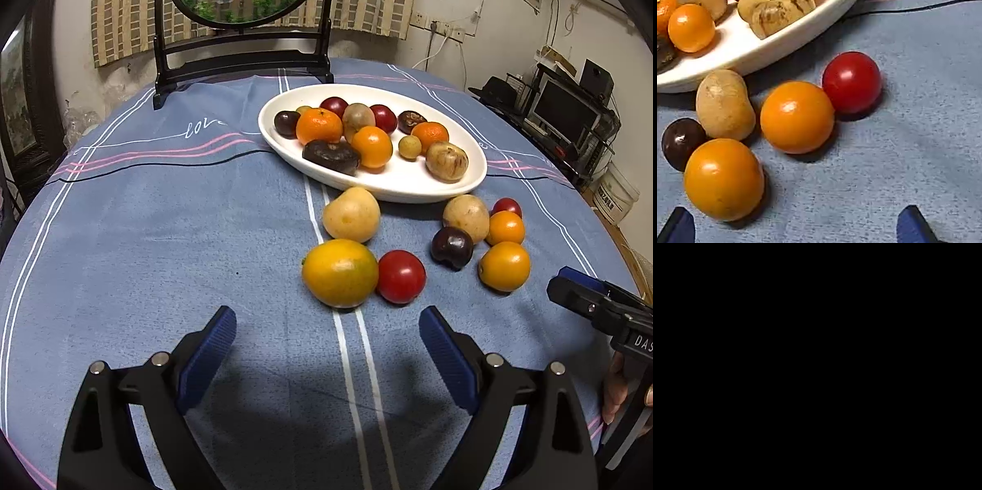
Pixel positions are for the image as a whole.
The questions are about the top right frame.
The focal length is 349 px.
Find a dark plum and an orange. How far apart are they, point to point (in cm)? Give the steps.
Dark plum: pixel (682, 143), depth ≈ 18.1 cm
Orange: pixel (723, 178), depth ≈ 14.1 cm
Difference in the image plane ≈ 3.3 cm
Depth difference = 18.1 - 14.1 = 4.0 cm
Total distance = sqrt(difference in the image plane^2 + depth difference^2) = sqrt(3.3^2 + 4.0^2) = 5.2 cm
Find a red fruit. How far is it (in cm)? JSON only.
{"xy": [851, 83], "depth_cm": 16.6}
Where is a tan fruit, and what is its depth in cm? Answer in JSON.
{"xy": [725, 105], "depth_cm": 17.7}
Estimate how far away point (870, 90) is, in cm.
16.6
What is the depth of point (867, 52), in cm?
20.3
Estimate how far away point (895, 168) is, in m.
0.148
